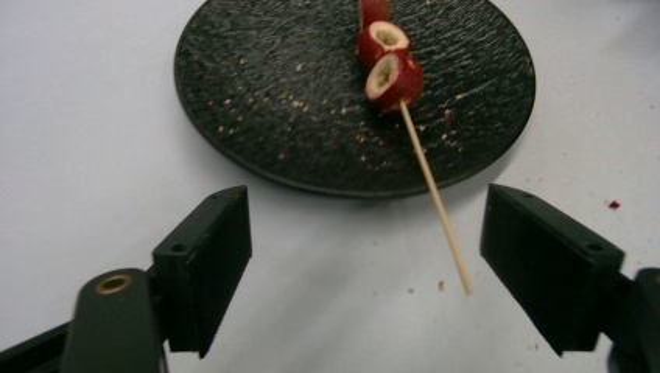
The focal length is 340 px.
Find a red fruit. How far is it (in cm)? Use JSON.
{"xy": [394, 81], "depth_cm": 17.0}
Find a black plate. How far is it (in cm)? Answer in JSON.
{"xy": [271, 75], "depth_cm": 20.0}
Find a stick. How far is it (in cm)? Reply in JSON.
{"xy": [452, 240], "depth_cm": 15.8}
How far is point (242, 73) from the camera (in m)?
0.196
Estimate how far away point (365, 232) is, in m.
0.163
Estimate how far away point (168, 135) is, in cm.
19.1
